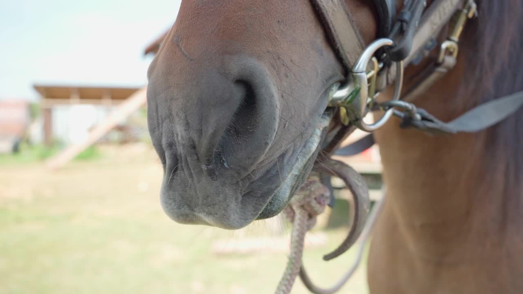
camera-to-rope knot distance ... 61.5 centimeters
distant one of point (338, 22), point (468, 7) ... point (468, 7)
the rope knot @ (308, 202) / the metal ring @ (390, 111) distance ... 12.3 centimeters
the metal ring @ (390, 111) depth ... 58.7 centimeters
